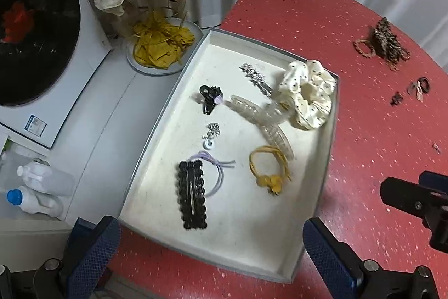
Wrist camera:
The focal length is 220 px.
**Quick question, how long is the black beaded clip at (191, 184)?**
7.9 cm

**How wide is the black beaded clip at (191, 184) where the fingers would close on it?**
3.0 cm

